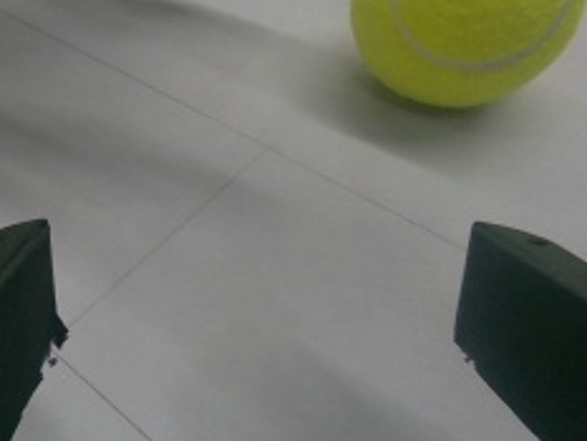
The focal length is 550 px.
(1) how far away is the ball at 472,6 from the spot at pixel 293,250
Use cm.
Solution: Looks like 8.1 cm.
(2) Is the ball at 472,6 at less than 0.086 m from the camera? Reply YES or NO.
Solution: NO
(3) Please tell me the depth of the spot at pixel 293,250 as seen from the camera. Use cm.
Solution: Depth: 15.6 cm.
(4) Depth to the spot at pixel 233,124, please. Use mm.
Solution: About 188 mm from the camera.
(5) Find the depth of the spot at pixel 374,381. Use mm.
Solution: Its depth is about 133 mm.
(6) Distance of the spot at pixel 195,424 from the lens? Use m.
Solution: Roughly 0.121 m.
